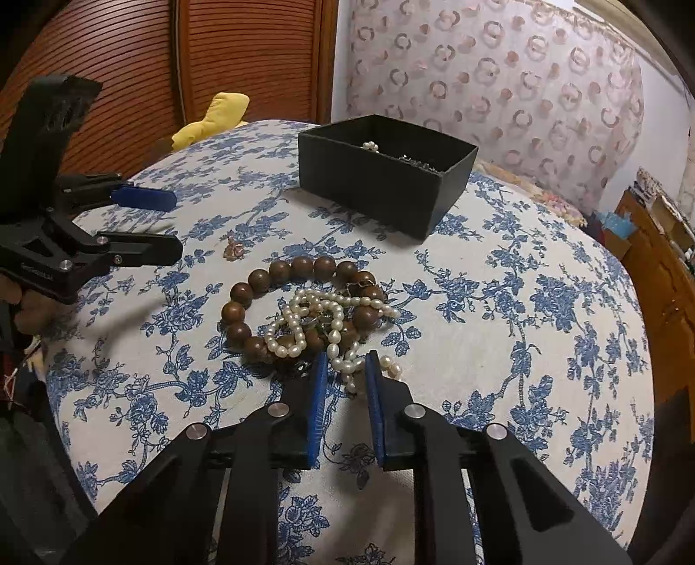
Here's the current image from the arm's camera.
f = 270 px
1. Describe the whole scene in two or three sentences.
A table is covered with a white cloth printed with blue flowers, and on it lie a string of brown beads, tangled pearl-like strands and a small copper-coloured ornament. An open black box sits behind them, and black grippers with blue tips reach in from the left and the bottom. In the background are a patterned curtain, brown slatted doors and some wooden furniture.
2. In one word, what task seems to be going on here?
Sorting
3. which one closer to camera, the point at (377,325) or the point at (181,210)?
the point at (377,325)
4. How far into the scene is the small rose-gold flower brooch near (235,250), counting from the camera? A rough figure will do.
175 mm
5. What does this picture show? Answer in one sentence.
Black grippers with blue tips are near a pile of beaded and pearl-like jewelry on a floral tablecloth, with an open black box behind it.
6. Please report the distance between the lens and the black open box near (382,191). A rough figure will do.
187 mm
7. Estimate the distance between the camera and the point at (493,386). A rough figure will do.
125 mm
